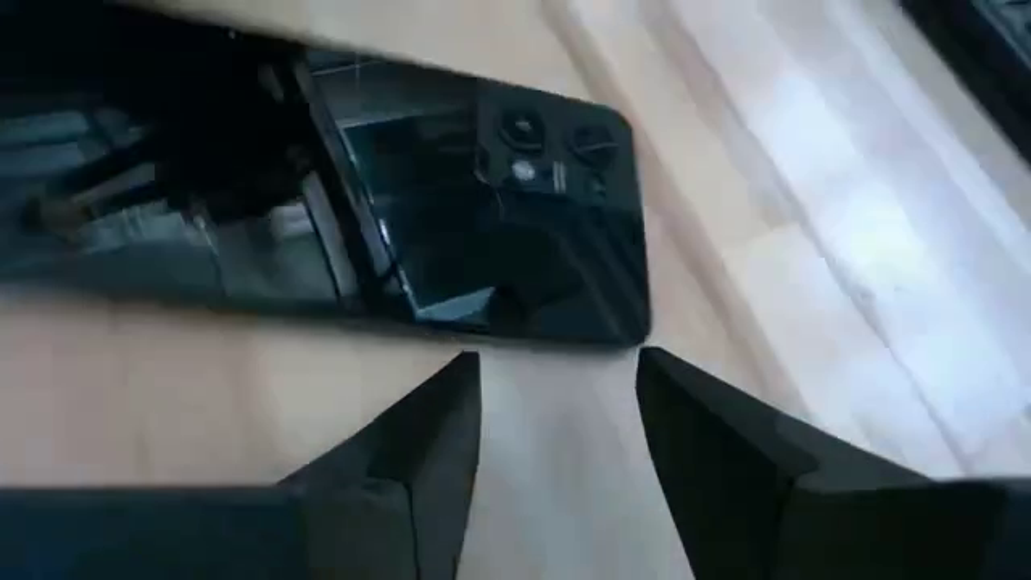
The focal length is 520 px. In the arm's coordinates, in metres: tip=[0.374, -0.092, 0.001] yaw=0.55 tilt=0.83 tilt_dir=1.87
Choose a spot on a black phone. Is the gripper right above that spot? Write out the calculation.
Black phone: pixel (248, 171)
Where the gripper would land: (542, 394)
Offset right in the picture ≈ -0.069 m
Offset up in the picture ≈ 0.042 m
Picture right, in the arm's axes = (cos(yaw), sin(yaw)) = (cos(0.55), sin(0.55)) = (0.853, 0.523)
Picture up, in the arm's axes = (-sin(yaw), cos(yaw)) = (-0.523, 0.853)
Move = offset right * picture right + offset up * picture up = -0.069 * (0.853, 0.523) + 0.042 * (-0.523, 0.853) = (-0.081, 0.000) m
Goal = tip + move = (0.374, -0.092) + (-0.081, 0.000) = (0.293, -0.092) m
Distance to move = sqrt((-0.081)^2 + 0.000^2) = 0.081 m
Lined up (within 0.02 m)? 0.081 >= 0.02, so no
